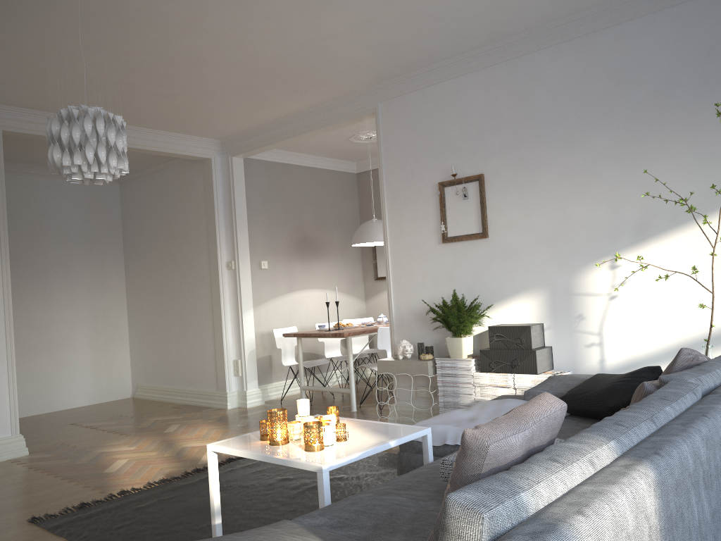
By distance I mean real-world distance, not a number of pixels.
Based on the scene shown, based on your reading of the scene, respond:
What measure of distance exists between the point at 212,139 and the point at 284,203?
118cm

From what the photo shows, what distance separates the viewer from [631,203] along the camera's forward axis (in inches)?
152

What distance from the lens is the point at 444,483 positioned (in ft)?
7.00

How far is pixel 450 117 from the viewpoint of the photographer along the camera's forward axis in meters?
4.73

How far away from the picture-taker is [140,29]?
3773 millimetres

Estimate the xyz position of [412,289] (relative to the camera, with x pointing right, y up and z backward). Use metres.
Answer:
(0.42, -0.08, -5.01)

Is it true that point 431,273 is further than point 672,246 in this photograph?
Yes

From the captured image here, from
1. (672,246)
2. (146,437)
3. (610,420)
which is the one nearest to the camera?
(610,420)

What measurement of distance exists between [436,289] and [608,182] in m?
1.50

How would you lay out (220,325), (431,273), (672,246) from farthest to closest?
(220,325), (431,273), (672,246)

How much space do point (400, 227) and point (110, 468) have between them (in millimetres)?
2807

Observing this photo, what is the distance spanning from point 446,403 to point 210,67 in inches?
116

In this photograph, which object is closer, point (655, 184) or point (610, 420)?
point (610, 420)

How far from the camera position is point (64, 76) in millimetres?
4434

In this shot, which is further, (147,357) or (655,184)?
(147,357)

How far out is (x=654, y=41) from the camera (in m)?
3.75

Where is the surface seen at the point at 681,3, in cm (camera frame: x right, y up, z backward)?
(187, 162, -364)

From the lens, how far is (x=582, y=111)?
4.06 meters

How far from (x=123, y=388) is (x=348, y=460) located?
241 inches

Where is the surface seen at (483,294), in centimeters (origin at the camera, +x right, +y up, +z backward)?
(90, -10, -459)

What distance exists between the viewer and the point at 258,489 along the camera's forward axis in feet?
12.0

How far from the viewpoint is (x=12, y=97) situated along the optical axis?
15.7 feet

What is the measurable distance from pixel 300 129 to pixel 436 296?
6.98 feet
